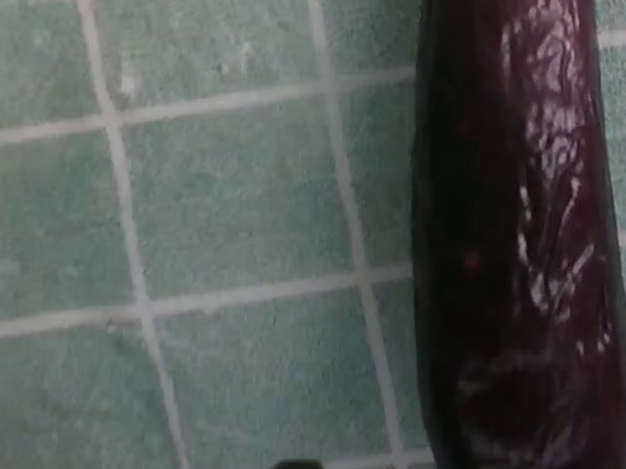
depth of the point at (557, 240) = 7 in.
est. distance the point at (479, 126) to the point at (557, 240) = 1 in.
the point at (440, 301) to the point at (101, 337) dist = 3 in.
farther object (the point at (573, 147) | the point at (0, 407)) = The point at (0, 407).
